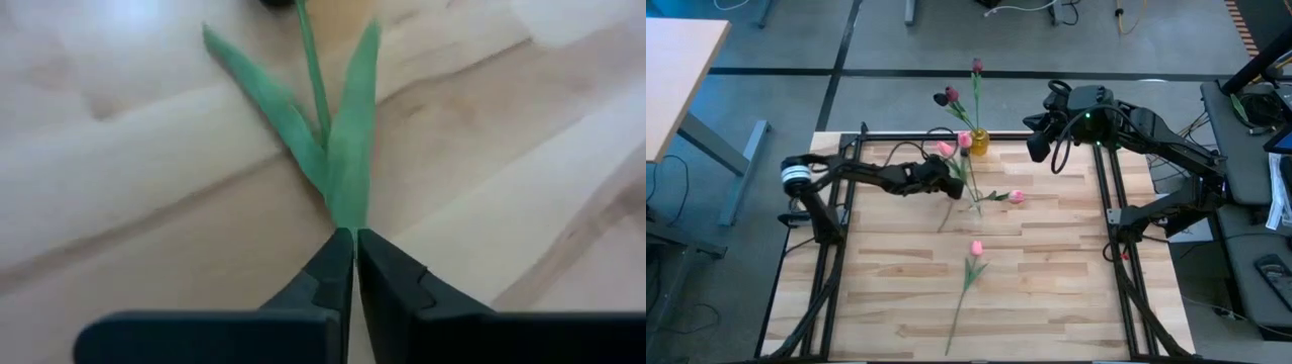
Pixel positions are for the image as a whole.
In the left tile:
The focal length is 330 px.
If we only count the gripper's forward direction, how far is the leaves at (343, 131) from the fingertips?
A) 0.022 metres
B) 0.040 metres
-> B
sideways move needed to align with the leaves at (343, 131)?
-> 0.003 metres left
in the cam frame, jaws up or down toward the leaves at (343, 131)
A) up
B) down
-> A
